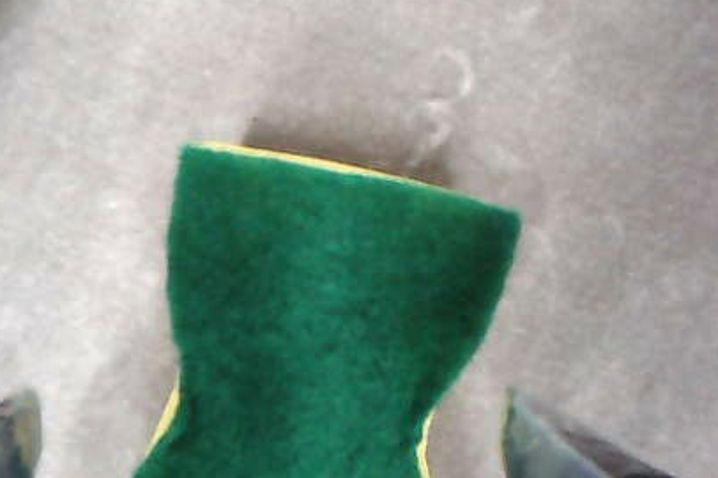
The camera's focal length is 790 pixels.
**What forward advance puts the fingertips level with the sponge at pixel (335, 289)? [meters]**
0.024 m

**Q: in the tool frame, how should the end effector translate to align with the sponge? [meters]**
0.012 m to the right / 0.012 m up

